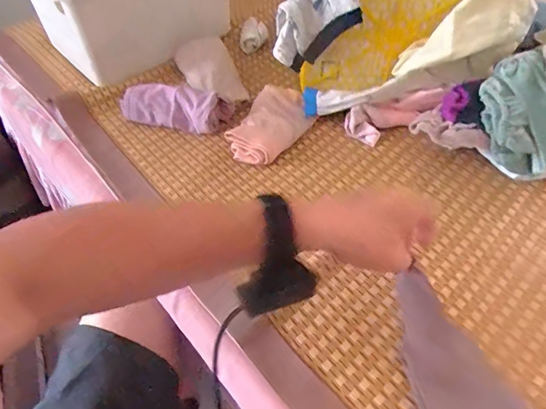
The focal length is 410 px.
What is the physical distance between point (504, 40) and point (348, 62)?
213mm

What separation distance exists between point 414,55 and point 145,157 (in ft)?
1.43

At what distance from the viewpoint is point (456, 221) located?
0.54 m

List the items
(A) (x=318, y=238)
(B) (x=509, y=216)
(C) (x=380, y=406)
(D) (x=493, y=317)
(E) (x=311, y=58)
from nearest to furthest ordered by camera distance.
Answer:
(A) (x=318, y=238)
(C) (x=380, y=406)
(D) (x=493, y=317)
(B) (x=509, y=216)
(E) (x=311, y=58)

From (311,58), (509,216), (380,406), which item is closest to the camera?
(380,406)

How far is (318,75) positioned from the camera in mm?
672

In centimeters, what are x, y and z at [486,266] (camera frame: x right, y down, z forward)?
(24.9, 7.3, 49.7)

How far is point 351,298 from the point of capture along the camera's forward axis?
46.8 centimetres

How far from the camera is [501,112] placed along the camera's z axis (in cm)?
52.8

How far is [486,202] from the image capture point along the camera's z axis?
561mm

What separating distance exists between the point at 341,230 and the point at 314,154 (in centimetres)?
29.5

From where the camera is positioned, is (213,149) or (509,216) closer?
(509,216)

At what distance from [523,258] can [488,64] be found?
30.2 centimetres

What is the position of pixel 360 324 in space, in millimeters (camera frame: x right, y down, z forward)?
(94, 130, 448)

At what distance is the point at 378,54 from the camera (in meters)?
0.63

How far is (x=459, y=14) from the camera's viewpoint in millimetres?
560

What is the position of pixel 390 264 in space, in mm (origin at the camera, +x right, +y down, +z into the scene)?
(104, 53, 371)

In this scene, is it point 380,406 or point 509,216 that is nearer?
point 380,406

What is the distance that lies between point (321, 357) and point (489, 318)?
0.19 metres

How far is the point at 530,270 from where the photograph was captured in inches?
19.43

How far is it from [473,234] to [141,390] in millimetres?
446

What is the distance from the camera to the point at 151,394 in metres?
0.47

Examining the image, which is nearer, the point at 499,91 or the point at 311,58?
the point at 499,91
